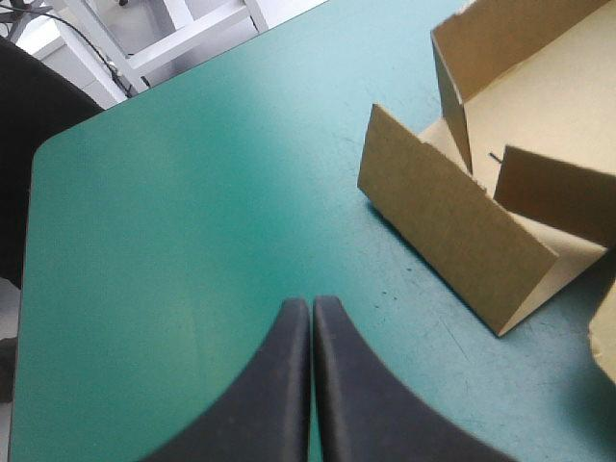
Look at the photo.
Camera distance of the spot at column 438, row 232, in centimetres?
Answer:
36.8 cm.
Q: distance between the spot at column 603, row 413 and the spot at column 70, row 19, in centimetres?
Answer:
187.5 cm.
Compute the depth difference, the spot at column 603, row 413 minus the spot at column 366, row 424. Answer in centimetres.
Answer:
24.4 cm.
